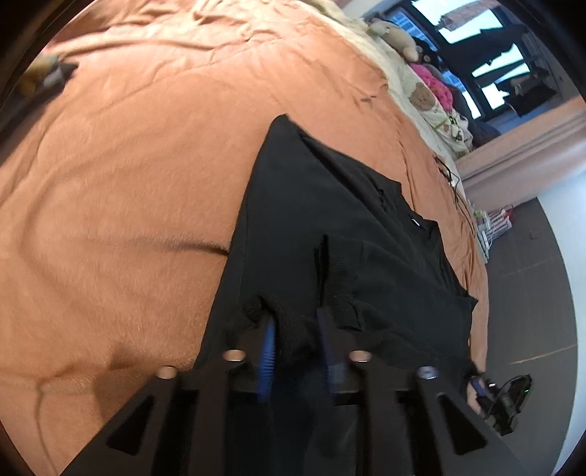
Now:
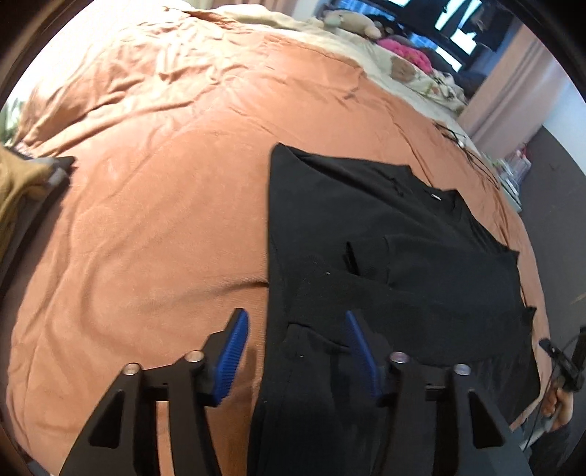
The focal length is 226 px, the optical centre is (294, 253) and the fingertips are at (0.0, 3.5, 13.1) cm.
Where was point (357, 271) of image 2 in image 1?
[326, 267]
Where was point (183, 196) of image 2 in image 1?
[168, 134]
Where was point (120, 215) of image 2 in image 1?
[96, 135]
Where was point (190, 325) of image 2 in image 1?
[130, 276]
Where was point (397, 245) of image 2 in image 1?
[371, 253]
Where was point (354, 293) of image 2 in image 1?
[318, 289]
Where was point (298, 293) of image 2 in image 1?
[258, 272]
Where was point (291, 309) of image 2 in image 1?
[249, 285]
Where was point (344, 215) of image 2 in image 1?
[327, 207]
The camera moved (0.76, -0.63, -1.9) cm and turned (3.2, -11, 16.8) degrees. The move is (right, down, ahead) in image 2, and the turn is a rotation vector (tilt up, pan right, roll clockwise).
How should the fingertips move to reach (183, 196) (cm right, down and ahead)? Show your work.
Match in image 1: (168, 134)
Lens distortion: too large to triangulate
Depth by eye ≈ 19.2 cm
Right of the camera ≈ -10.6 cm
Down from the camera ≈ -5.4 cm
From the fingertips = (right, down, depth) − fingertips = (-10.6, -5.4, 19.2) − (0.0, 3.5, 13.1) = (-10.6, -8.9, 6.1) cm
Between the fingers? no
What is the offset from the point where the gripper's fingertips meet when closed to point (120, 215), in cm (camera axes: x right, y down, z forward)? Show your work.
Match in image 1: (96, 135)
Lens distortion: too large to triangulate
Depth by eye ≈ 15.9 cm
Right of the camera ≈ -16.0 cm
Down from the camera ≈ -3.4 cm
From the fingertips = (right, down, depth) − fingertips = (-16.0, -3.4, 15.9) − (0.0, 3.5, 13.1) = (-16.0, -6.9, 2.8) cm
Between the fingers? no
